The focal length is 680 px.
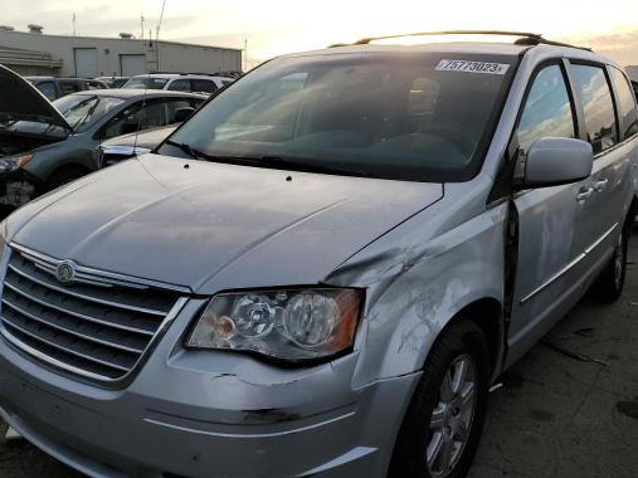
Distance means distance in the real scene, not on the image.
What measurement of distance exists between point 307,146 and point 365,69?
62 centimetres

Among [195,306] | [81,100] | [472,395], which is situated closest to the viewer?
[195,306]

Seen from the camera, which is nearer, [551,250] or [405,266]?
[405,266]

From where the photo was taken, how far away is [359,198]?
2542mm

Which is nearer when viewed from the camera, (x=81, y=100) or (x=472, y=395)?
(x=472, y=395)

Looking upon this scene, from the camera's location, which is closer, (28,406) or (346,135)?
(28,406)

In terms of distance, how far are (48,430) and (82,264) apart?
1.91ft

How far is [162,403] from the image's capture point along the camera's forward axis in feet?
6.38

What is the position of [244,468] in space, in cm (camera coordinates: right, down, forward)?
(-21, 66, 193)

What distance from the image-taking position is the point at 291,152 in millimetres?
3131

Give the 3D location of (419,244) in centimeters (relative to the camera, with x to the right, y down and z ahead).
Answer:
(34, 2, 228)

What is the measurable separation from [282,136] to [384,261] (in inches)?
53.3

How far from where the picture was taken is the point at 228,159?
3.21 metres

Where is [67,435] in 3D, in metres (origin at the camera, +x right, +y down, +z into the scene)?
(-0.82, 0.64, 2.19)

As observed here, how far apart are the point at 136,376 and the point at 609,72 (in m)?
4.08

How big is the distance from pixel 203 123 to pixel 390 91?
3.47 ft

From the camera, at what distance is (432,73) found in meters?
3.28

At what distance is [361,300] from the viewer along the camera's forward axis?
81.4 inches

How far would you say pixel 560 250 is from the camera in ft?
11.5

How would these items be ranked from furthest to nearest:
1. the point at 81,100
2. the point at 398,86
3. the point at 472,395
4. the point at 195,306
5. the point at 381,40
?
the point at 81,100
the point at 381,40
the point at 398,86
the point at 472,395
the point at 195,306

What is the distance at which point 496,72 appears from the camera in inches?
126

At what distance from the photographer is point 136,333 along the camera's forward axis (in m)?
2.08

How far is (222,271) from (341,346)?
0.43m
